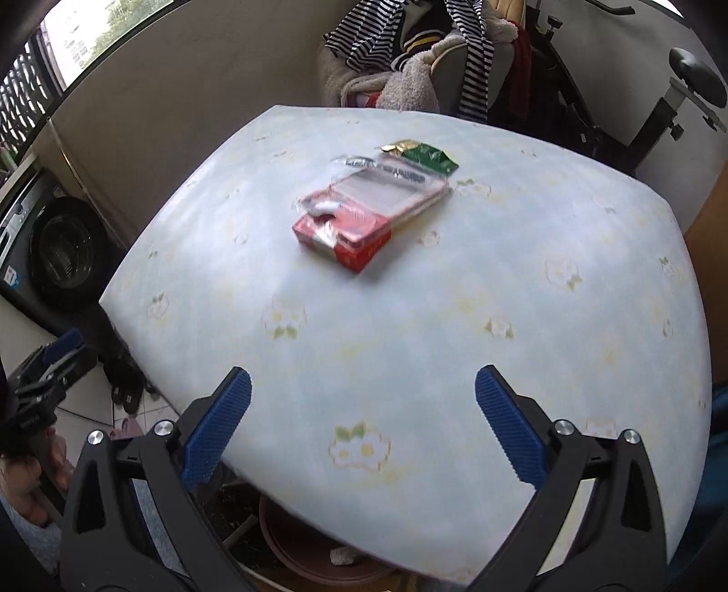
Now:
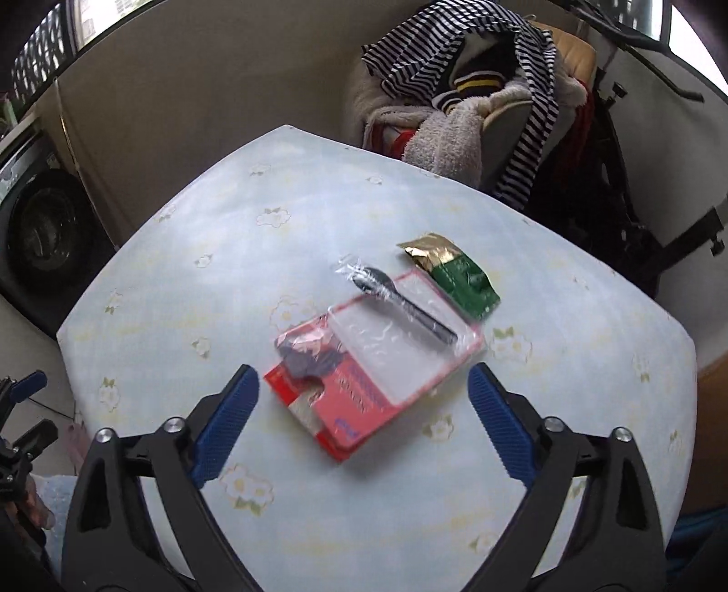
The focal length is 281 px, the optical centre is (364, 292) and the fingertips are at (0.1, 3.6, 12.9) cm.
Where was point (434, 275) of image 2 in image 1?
[403, 155]
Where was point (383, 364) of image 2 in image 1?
[375, 200]
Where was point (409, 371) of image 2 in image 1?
[394, 200]
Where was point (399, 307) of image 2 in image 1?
[382, 173]
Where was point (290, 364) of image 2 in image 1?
[312, 211]
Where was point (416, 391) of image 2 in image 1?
[401, 209]
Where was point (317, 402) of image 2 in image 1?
[332, 226]
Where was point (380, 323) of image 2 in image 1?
[370, 183]
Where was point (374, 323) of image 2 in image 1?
[366, 183]
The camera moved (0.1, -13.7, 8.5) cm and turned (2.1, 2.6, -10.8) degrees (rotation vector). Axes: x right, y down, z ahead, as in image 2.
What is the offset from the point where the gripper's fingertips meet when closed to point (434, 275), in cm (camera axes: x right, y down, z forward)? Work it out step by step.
In image 1: (403, 155)
Lens distortion: too large to triangulate
Depth: about 26.0 cm
Right of the camera = (x - centre x) * depth / focal length = (434 - 364) * 26.0 / 281 = 6.5 cm
Down from the camera = (y - centre y) * depth / focal length = (275 - 292) * 26.0 / 281 = -1.6 cm
Offset = (right, down, depth) - fingertips = (6.5, -1.6, 26.0) - (0.1, 3.6, 12.9) = (6.4, -5.2, 13.1) cm
Between the fingers? no
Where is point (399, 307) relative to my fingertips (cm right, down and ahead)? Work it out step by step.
In image 1: (382, 173)
Lens distortion: too large to triangulate
Depth: about 22.8 cm
Right of the camera = (x - centre x) * depth / focal length = (399 - 364) * 22.8 / 281 = 2.8 cm
Down from the camera = (y - centre y) * depth / focal length = (307 - 292) * 22.8 / 281 = 1.2 cm
Offset = (right, down, depth) - fingertips = (2.8, 1.2, 22.8) - (0.1, 3.6, 12.9) = (2.7, -2.4, 9.9) cm
Between the fingers? no
